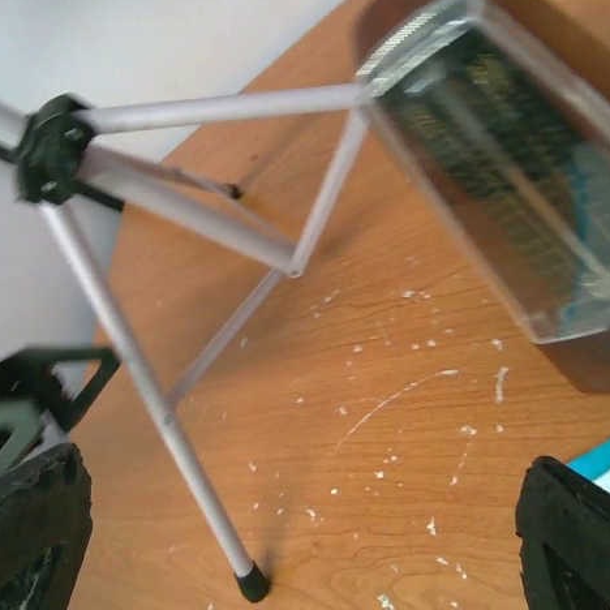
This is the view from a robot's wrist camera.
is the gripper right of the brown metronome
Reply YES or NO. -> NO
gripper pushed 3.9cm where it points... still short of the brown metronome? Reply YES or NO. -> YES
To aim the TCP right at the brown metronome, is that up or down in the image? -> Shift up, then it points at the brown metronome.
Say whether the arm needs to shift left or right to align with the leg seen at (60, 219). -> Left, as far as I can tell.
How far is the leg seen at (60, 219) beyond where the jaws currently end, along the gripper axis? -> Around 19.5cm to go.
